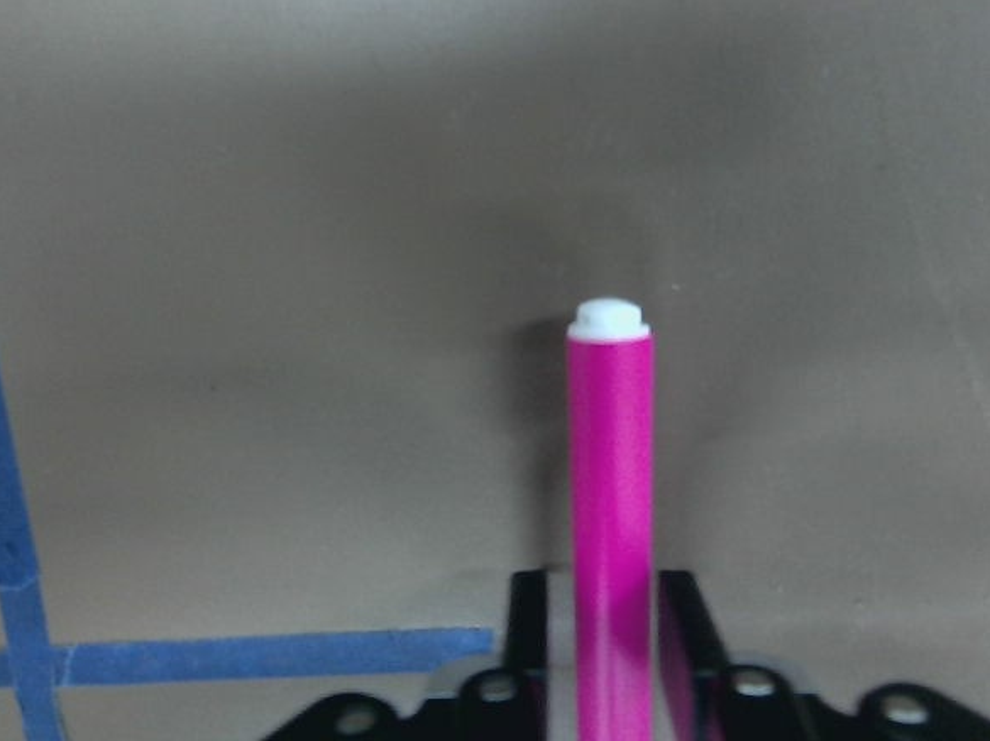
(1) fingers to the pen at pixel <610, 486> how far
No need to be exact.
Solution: 4 centimeters
